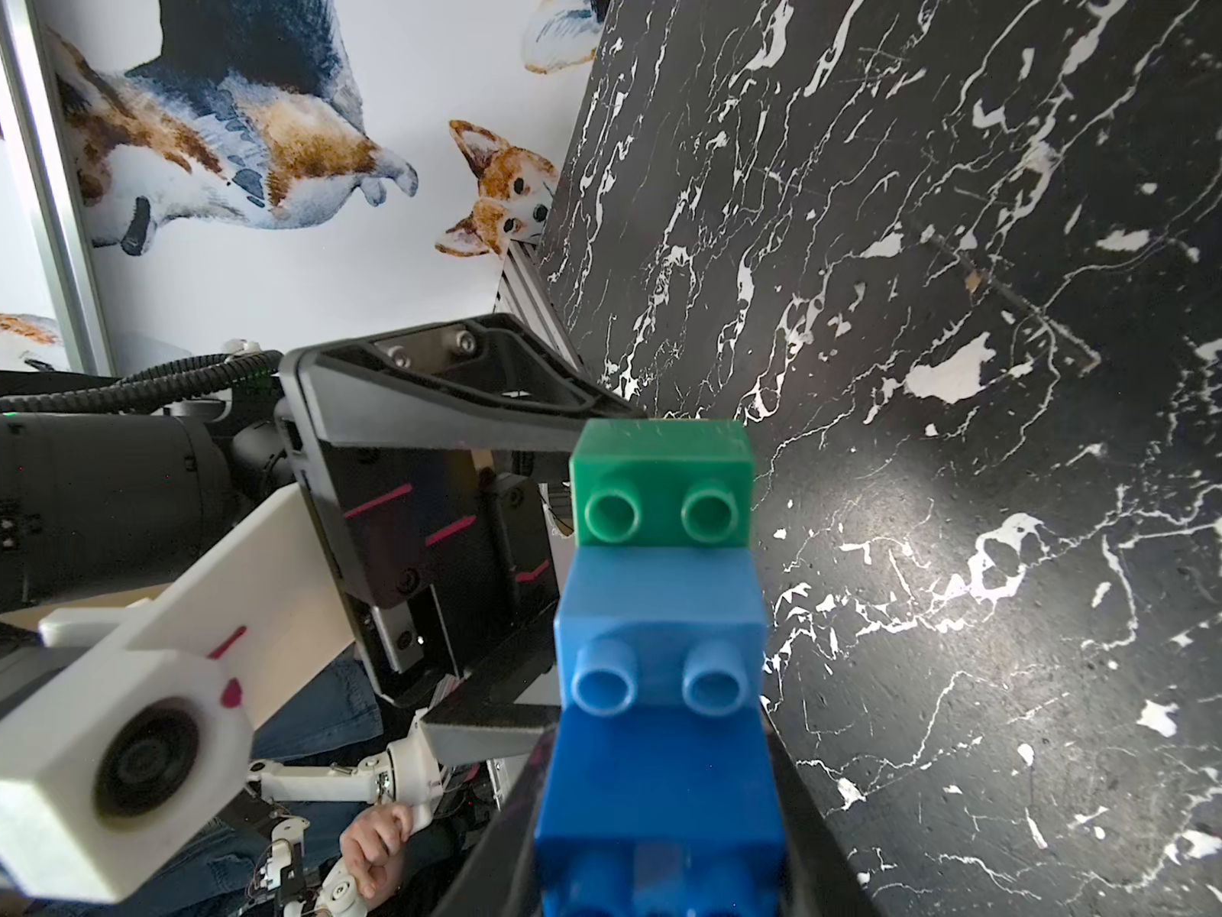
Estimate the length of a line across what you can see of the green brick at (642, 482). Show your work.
Actual span ≈ 3.2 cm
Edges: (572, 482), (752, 483)
Span in the image = √((752 - 572)² + (483 - 482)²) = 180 px
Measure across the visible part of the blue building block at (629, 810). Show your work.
Actual span ≈ 3.1 cm
Edges: (540, 810), (779, 810)
Span in the image = 779 - 540 = 239 px
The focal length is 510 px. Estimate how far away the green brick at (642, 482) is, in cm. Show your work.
Distance = focal length × actual span / span in the image = 510 × 3.2 / 180 = 9.1 cm
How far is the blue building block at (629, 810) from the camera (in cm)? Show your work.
Distance = focal length × actual span / span in the image = 510 × 3.1 / 239 = 6.6 cm
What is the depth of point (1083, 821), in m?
0.208
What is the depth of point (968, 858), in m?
0.243
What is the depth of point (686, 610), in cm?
7.7
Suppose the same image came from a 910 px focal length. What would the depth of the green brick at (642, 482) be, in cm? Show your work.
Distance = focal length × actual span / span in the image = 910 × 3.2 / 180 = 16.2 cm
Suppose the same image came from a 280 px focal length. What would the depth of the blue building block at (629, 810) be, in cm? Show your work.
Distance = focal length × actual span / span in the image = 280 × 3.1 / 239 = 3.6 cm
